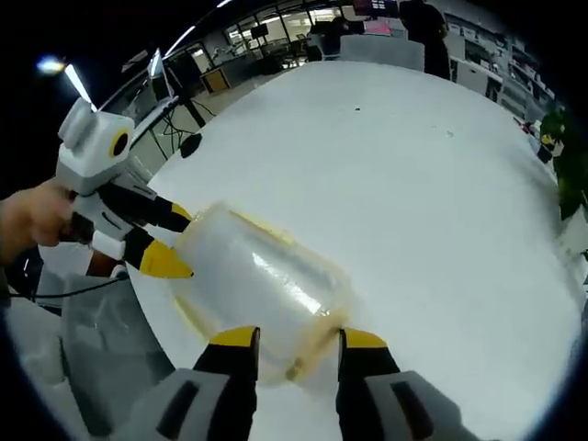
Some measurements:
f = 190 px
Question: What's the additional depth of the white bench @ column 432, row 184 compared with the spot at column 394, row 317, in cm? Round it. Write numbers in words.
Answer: Six centimetres

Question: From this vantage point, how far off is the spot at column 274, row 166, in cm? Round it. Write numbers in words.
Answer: Thirty-two centimetres

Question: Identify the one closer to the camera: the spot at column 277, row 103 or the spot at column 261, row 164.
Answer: The spot at column 261, row 164

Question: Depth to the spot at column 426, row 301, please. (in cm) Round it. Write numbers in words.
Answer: Sixteen centimetres

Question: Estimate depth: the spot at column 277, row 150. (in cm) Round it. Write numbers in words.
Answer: Thirty-four centimetres

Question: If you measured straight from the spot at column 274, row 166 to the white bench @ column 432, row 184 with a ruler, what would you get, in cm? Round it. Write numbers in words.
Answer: Twenty-six centimetres

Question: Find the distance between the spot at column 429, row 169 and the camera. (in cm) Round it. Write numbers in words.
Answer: Twenty-four centimetres

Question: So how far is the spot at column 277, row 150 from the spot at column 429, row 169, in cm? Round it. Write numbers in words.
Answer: Twenty-seven centimetres

